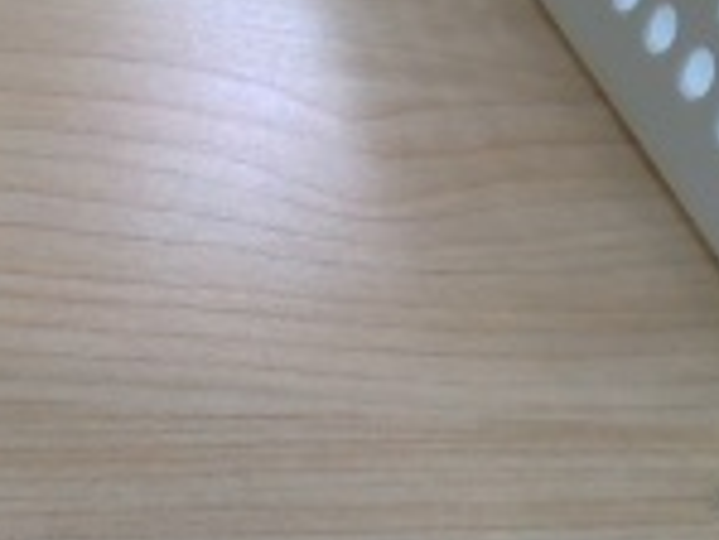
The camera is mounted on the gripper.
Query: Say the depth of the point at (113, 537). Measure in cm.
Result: 12.7cm
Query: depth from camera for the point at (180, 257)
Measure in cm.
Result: 16.7cm
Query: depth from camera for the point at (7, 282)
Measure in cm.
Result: 15.1cm
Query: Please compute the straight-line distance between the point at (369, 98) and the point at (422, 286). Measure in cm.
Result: 5.2cm
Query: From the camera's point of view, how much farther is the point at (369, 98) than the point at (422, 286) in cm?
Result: 3.6cm
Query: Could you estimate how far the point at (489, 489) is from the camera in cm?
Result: 15.3cm
